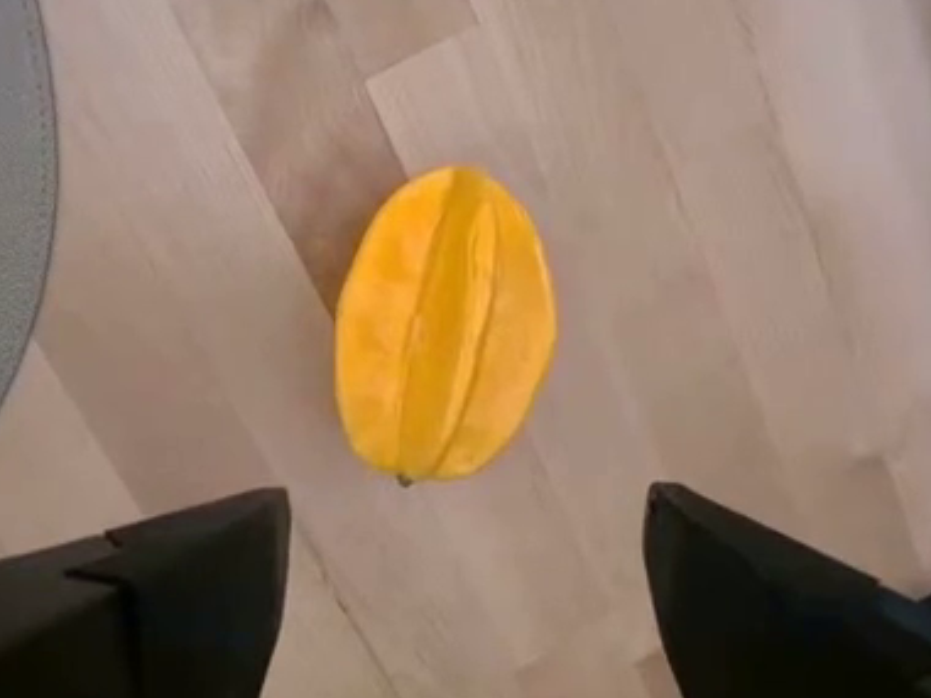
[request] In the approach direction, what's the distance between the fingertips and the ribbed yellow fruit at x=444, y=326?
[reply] 0.136 m or so.
